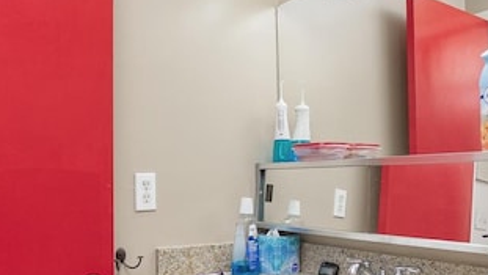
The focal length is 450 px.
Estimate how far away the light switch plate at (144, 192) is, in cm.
145.6
